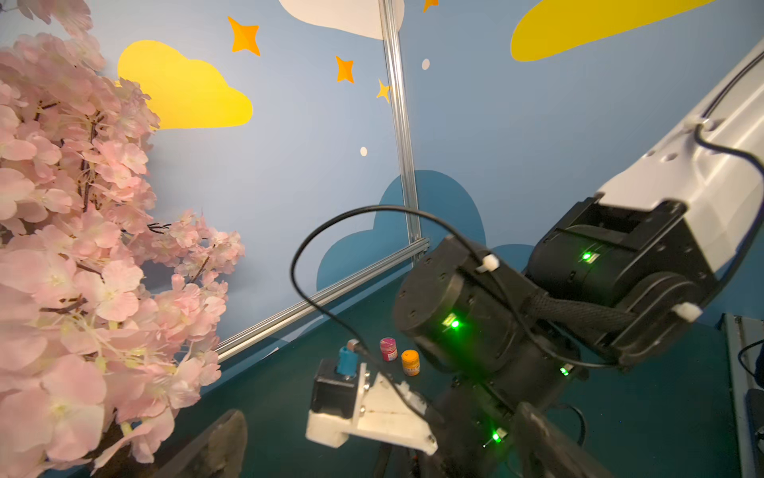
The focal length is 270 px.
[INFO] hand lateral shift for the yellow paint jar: 61 mm to the right.
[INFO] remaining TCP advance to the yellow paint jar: 299 mm.
